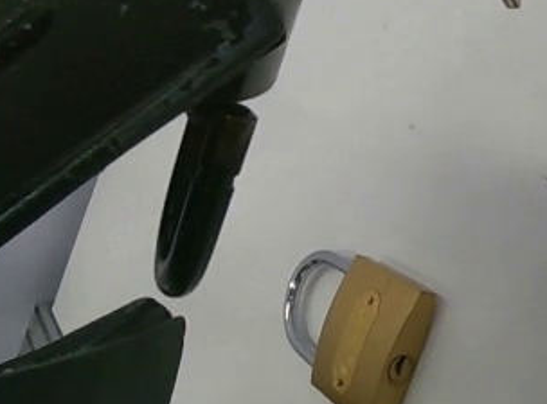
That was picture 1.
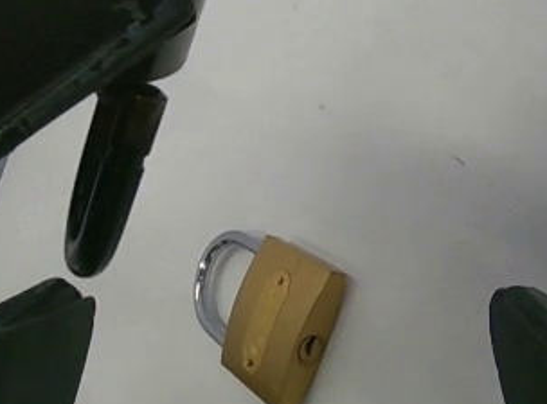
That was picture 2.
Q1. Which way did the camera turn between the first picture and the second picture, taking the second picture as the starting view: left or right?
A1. left

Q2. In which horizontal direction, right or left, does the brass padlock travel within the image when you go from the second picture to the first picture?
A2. right

